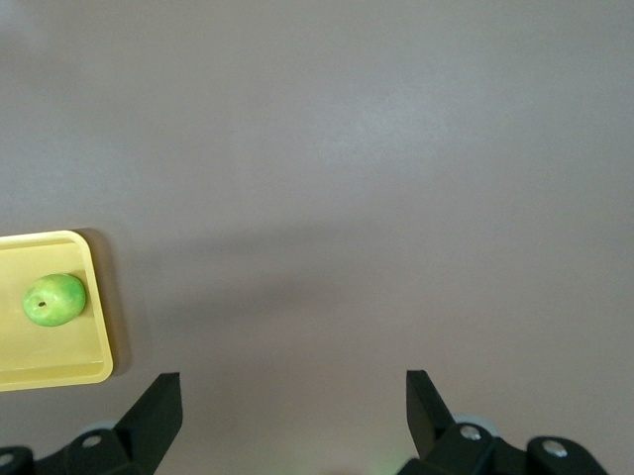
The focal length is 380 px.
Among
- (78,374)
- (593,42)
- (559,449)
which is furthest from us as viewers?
(78,374)

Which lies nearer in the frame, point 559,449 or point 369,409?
point 559,449

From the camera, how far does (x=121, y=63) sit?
23.02 inches

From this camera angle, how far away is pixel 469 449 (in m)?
0.097

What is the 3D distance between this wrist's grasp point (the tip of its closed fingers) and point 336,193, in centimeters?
46.3

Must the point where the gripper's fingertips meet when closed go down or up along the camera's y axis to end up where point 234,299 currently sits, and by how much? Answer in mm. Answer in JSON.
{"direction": "down", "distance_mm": 41}

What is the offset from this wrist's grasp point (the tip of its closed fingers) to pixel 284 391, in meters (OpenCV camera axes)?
(-0.049, 0.206, 0.502)

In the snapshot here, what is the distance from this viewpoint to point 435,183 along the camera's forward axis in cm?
59.8

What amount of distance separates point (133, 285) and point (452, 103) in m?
0.592

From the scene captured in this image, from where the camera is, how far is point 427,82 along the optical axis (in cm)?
57.3

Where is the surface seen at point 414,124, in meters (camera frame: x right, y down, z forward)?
(0.145, -0.176, 0.584)

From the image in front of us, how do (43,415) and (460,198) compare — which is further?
(43,415)

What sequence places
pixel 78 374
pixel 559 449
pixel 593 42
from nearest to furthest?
pixel 559 449 → pixel 593 42 → pixel 78 374

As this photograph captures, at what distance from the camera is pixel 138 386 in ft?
2.216

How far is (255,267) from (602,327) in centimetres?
58.2

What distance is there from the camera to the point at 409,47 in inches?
22.27

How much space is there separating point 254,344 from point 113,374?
26.1cm

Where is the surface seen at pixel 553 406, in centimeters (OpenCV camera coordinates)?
(40.2, 28.8, 65.3)

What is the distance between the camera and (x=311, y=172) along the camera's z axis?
602 millimetres

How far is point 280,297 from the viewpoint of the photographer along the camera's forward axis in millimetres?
638

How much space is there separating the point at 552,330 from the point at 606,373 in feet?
0.408

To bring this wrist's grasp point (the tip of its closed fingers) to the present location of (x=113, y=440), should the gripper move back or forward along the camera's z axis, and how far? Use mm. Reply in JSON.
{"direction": "back", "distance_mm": 56}

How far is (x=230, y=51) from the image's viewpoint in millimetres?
576

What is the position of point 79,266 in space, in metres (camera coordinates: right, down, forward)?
(-0.400, 0.046, 0.635)

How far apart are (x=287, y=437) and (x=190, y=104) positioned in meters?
0.590

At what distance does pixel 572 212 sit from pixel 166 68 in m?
0.668

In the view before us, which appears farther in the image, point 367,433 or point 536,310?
point 367,433
